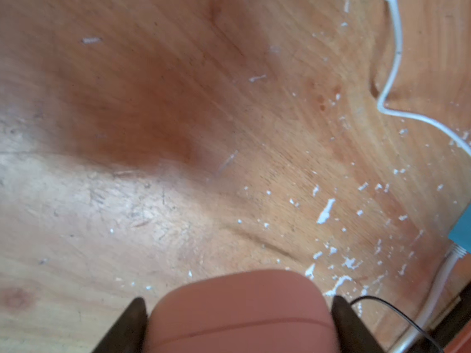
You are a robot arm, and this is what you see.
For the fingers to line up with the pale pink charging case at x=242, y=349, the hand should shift 1 millimeter to the right.
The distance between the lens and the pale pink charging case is 65 millimeters.
